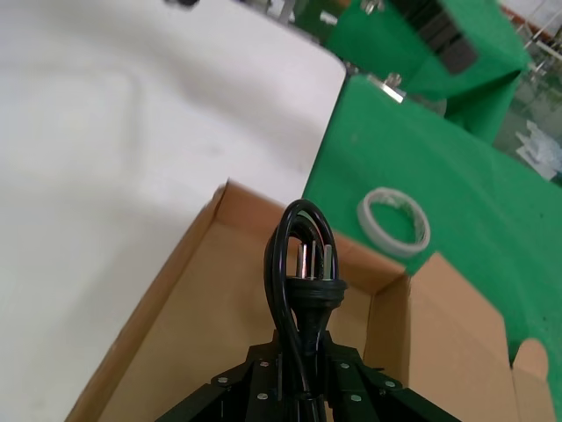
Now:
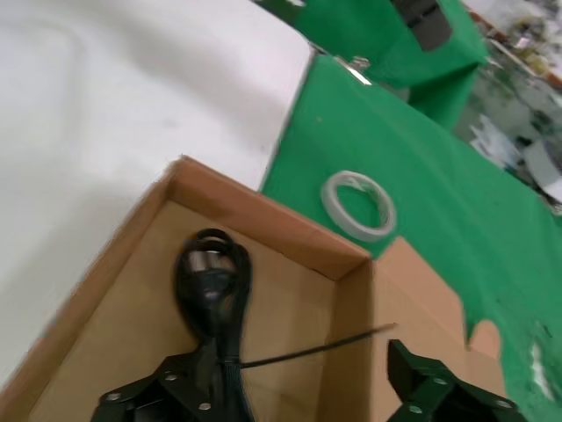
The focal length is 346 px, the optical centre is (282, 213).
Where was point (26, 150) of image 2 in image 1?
[96, 179]
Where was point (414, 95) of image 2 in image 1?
[451, 106]
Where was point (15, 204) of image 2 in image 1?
[88, 226]
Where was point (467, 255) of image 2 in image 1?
[509, 270]
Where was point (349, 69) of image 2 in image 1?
[382, 87]
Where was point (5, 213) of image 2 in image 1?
[81, 234]
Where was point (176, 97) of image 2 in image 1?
[221, 124]
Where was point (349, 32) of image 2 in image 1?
[382, 48]
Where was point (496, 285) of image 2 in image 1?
[542, 302]
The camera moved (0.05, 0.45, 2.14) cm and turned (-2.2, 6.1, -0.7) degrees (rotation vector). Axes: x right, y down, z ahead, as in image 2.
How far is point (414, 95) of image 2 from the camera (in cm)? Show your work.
In image 1: (451, 106)
Lens distortion: small
Corrected for the turn = (451, 106) rotated by (2.2, -6.1, 0.7) degrees = (411, 98)
Disparity in x = 411 - 414 = -3 px, too small to triangulate
Estimated depth ≈ 132.5 cm
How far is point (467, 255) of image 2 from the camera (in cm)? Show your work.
In image 1: (509, 270)
Lens distortion: small
Corrected for the turn = (509, 270) rotated by (2.2, -6.1, 0.7) degrees = (458, 256)
Disparity in x = 458 - 467 = -9 px, too small to triangulate
Estimated depth ≈ 47.0 cm
